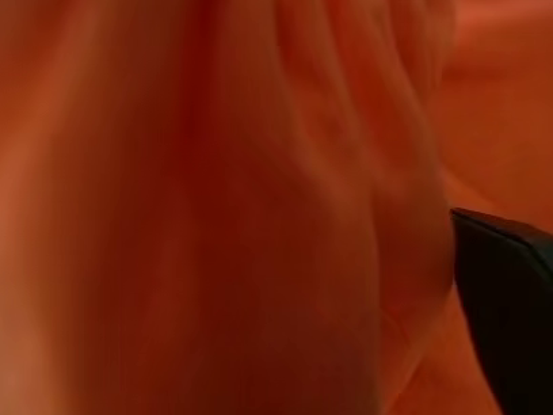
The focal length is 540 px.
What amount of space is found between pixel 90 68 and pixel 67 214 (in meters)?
0.021

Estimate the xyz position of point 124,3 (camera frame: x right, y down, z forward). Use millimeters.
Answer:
(-21, -29, 72)

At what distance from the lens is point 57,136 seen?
7.2 cm

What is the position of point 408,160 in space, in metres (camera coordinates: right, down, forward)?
(0.022, -0.008, 0.091)

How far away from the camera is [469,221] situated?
0.097 m

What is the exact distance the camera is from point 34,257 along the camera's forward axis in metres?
0.071

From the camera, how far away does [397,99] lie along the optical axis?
0.297 feet

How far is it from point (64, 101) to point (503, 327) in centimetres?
7.5

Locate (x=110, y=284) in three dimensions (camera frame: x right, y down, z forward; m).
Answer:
(-0.024, 0.011, 0.074)

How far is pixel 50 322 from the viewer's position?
7.0 cm

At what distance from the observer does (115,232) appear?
74 millimetres

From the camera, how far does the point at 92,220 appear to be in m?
0.073

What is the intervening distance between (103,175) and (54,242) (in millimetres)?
11

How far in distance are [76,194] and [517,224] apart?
0.071 m

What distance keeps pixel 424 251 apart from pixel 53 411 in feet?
0.207

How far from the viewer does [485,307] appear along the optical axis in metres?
0.091

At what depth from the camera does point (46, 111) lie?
0.073 metres
